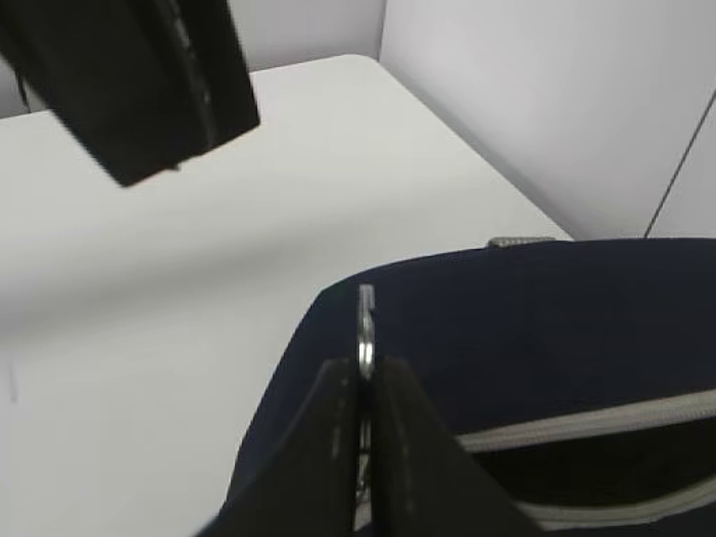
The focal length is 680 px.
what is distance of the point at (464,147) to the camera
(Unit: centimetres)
66.5

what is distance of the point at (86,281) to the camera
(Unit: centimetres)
52.1

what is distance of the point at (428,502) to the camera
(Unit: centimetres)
7.5

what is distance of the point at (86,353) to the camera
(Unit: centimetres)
47.2

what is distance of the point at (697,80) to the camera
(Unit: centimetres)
46.8

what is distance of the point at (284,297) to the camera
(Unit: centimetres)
51.5

